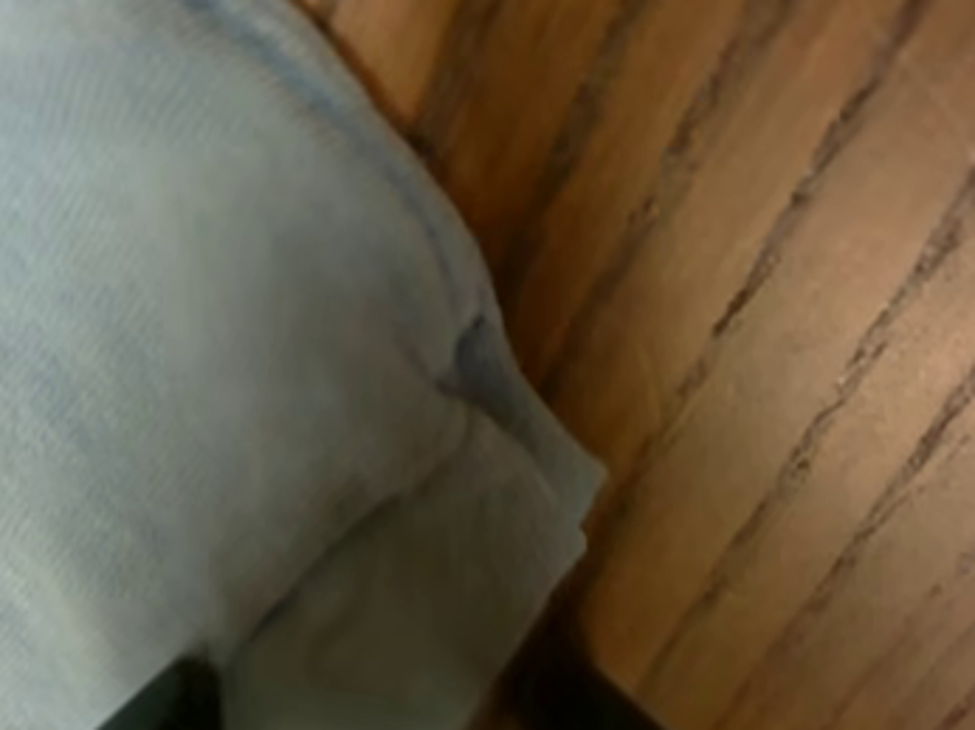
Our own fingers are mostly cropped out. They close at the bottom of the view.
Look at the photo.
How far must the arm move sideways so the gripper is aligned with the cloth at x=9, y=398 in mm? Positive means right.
-36

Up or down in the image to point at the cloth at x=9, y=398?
up

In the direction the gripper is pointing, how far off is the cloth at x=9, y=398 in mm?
8

